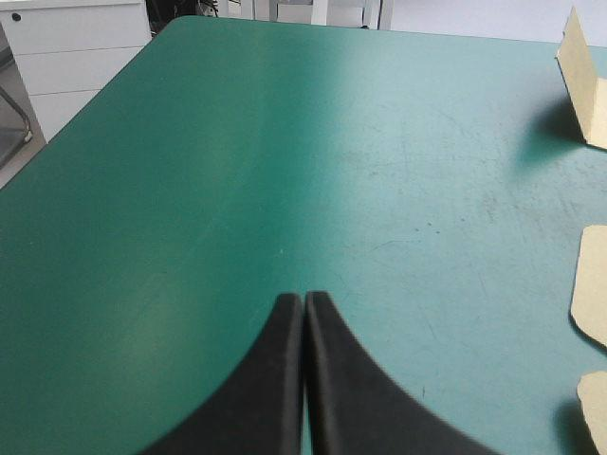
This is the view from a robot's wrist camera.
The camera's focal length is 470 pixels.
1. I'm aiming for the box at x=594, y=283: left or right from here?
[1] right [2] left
[1] right
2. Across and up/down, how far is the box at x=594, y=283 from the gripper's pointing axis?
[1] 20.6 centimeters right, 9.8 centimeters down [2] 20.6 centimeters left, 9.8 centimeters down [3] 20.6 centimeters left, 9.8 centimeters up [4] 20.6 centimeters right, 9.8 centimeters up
[1] 20.6 centimeters right, 9.8 centimeters down
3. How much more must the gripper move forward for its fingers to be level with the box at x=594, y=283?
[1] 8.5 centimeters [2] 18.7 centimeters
[2] 18.7 centimeters
